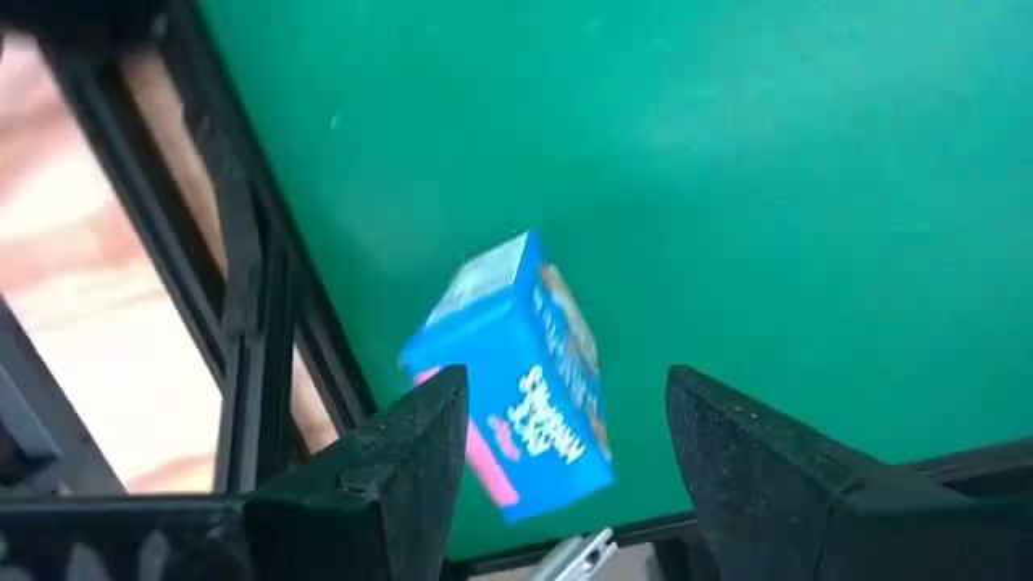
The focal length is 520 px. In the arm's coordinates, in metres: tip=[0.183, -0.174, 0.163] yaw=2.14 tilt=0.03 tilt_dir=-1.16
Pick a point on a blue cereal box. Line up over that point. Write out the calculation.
Blue cereal box: pixel (504, 328)
Going straight down, the gripper lands at: (553, 220)
Error right in the picture ≈ -0.017 m
Error up in the picture ≈ -0.007 m
Picture right, in the arm's axes = (cos(yaw), sin(yaw)) = (cos(2.14), sin(2.14)) = (-0.539, 0.842)
Picture up, in the arm's axes = (-sin(yaw), cos(yaw)) = (-0.842, -0.539)
Move = error right · picture right + error up · picture up = -0.017 · (-0.539, 0.842) + (-0.007) · (-0.842, -0.539) = (0.015, -0.011) m
New position = tip + move = (0.183, -0.174) + (0.015, -0.011) = (0.198, -0.185) m
Distance to move = √(0.015² + (-0.011)²) = 0.019 m
Already lined up (within 0.02 m)? 0.019 < 0.02, so yes
